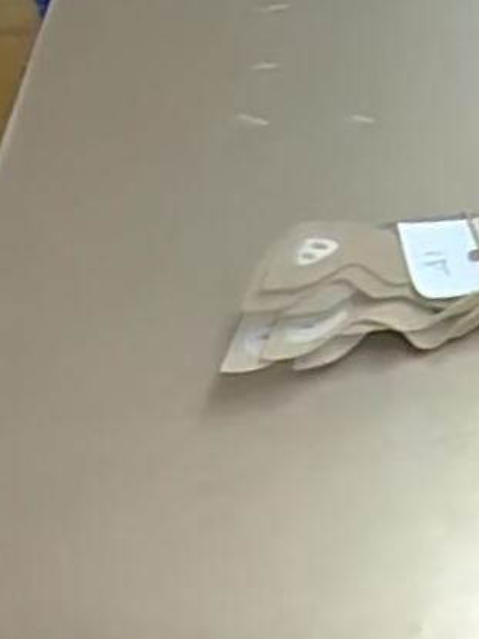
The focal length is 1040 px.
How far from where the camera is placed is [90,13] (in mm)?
548

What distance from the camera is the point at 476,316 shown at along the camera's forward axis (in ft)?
1.267

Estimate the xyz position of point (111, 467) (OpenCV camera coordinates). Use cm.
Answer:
(-4.6, 5.4, 37.8)

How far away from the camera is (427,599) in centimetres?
33.1

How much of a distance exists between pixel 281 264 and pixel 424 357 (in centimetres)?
6.8

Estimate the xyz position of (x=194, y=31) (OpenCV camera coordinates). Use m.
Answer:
(-0.022, -0.144, 0.534)

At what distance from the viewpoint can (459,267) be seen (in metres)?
0.391

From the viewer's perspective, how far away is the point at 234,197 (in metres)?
0.469

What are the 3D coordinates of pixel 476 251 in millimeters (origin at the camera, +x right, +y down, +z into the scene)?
(90, -25, 391)

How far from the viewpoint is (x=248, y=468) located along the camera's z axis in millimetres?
369

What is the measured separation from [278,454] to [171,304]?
99mm

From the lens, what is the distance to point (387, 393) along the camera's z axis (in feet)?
1.268

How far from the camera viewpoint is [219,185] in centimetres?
47.5

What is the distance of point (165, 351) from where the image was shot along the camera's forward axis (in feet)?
1.392
